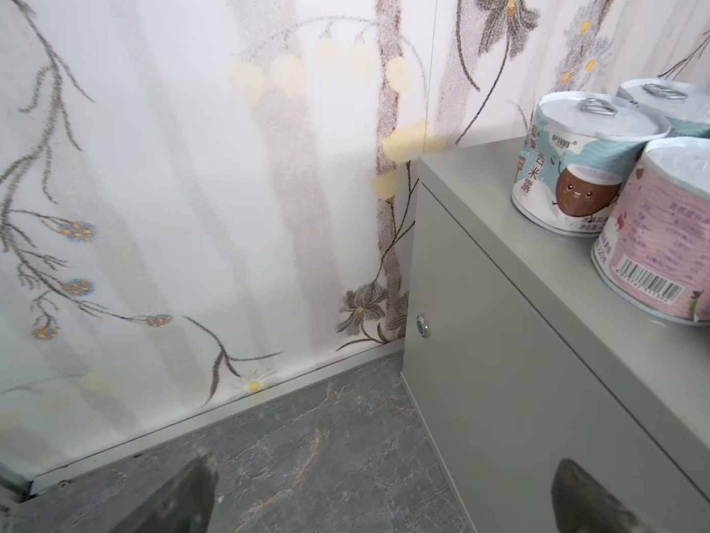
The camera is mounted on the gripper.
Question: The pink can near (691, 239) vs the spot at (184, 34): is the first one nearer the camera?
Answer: Yes.

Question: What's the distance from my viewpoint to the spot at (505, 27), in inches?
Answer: 14.9

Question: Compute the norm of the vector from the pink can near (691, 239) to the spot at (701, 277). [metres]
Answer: 0.019

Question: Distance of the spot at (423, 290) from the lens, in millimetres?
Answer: 370

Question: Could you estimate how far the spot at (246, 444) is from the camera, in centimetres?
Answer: 48.0

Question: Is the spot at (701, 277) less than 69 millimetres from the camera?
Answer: No.

